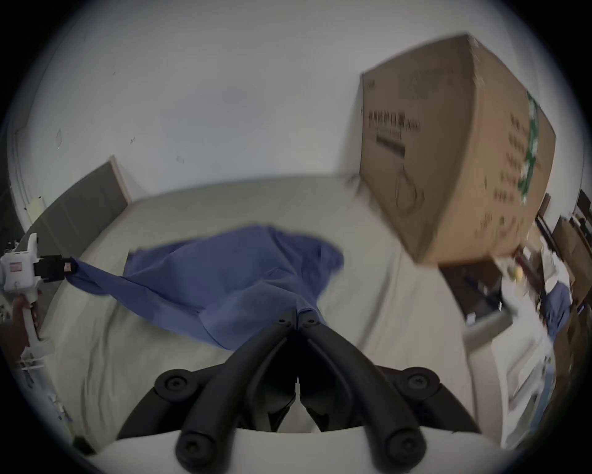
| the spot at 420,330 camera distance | 21.6 centimeters |
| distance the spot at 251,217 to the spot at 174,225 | 28.5 centimeters |
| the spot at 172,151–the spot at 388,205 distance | 103.4 centimeters |
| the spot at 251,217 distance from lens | 49.9 centimeters |
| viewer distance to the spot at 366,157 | 65.9 centimeters |
